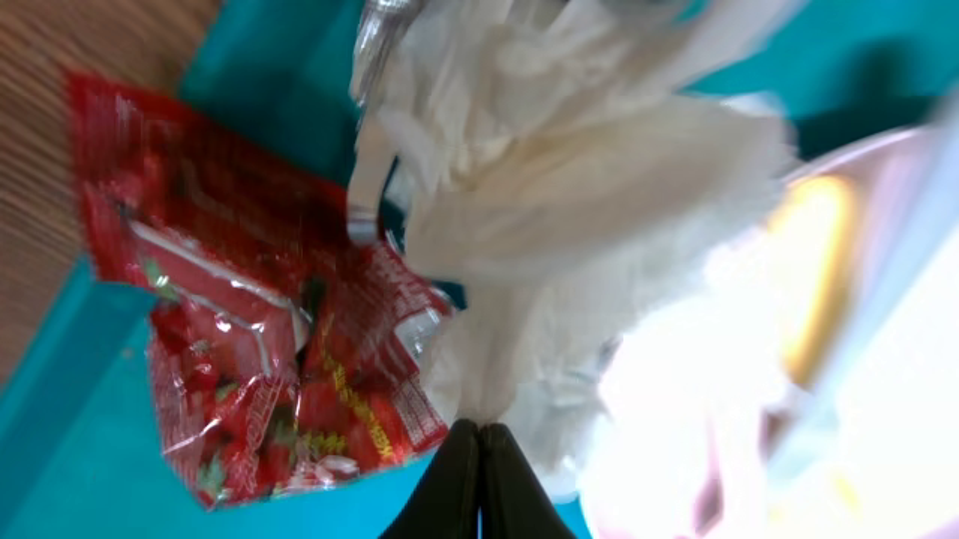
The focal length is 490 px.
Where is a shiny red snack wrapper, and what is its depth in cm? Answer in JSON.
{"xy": [294, 316], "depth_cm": 10.3}
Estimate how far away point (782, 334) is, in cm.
14.6
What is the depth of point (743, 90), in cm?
12.4
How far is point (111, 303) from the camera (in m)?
0.130
